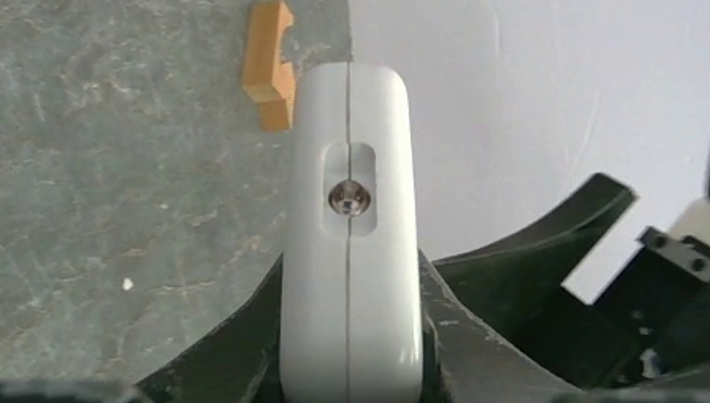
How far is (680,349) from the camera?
0.816 feet

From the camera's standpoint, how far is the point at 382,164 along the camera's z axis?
0.089 m

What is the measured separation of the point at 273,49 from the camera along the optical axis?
0.505m

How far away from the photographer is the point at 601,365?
0.265 metres

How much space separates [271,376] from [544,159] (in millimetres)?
738

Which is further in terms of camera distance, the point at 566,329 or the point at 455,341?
the point at 566,329

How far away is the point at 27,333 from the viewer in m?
0.287

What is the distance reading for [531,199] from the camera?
2.613 ft

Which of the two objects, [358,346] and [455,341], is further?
[455,341]

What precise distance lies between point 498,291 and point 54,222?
19.5 centimetres

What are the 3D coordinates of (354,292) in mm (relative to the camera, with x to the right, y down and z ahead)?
(0, 11, 82)

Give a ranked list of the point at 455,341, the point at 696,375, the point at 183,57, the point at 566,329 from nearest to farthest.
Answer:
the point at 455,341 → the point at 696,375 → the point at 566,329 → the point at 183,57

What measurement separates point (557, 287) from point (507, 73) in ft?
1.780

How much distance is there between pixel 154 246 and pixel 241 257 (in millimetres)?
111

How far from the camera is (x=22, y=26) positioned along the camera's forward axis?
0.958 feet

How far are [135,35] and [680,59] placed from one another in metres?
0.610

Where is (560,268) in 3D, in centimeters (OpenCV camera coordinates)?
(8.6, 2.8, 28.8)

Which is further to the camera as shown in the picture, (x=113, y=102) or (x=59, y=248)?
(x=113, y=102)

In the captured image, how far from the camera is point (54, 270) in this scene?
30.4 cm

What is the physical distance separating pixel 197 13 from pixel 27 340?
24.1 cm

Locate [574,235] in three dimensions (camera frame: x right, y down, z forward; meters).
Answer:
(0.091, 0.014, 0.284)

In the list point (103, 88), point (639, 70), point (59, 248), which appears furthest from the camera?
point (639, 70)

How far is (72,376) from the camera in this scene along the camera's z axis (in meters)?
0.312
